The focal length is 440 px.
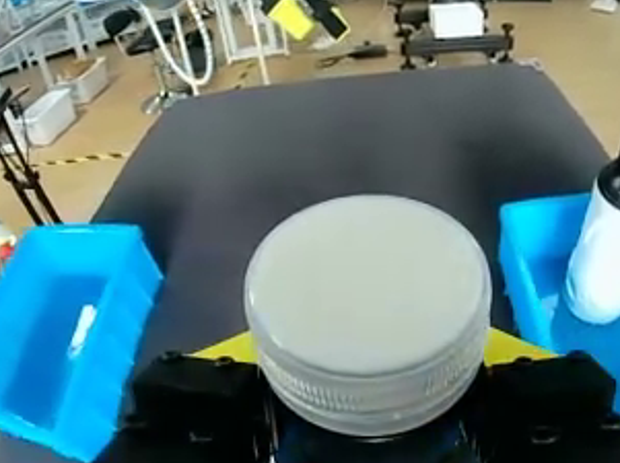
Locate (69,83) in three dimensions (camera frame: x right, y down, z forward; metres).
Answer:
(-1.844, -0.997, 2.755)

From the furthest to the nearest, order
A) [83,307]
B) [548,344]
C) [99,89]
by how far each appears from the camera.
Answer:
[99,89] > [83,307] > [548,344]

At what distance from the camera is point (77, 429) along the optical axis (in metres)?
0.272

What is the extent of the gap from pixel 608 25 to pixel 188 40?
3.151 metres

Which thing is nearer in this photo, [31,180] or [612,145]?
[31,180]

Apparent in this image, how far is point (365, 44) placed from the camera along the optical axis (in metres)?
2.789

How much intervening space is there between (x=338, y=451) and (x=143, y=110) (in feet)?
9.307

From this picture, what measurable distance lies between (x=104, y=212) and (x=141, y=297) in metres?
0.214

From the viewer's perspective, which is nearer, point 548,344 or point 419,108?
point 548,344

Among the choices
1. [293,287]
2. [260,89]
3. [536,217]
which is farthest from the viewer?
[260,89]

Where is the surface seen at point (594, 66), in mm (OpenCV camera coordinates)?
(1699, -973, 2087)

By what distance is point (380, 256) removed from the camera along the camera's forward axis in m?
0.078

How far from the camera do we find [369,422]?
7.4 centimetres

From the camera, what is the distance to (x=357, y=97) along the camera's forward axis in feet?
2.147

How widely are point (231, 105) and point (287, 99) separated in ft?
0.319

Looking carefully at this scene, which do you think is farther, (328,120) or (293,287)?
(328,120)

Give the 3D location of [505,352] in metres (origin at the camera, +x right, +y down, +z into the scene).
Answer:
(0.046, 0.031, 0.096)

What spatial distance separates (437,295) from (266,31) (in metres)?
3.173

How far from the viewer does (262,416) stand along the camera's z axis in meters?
0.091

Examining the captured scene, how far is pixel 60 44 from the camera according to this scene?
12.723 feet

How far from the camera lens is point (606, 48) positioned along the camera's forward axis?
2.244 meters

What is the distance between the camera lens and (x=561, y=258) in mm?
360

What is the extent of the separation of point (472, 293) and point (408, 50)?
2545 mm
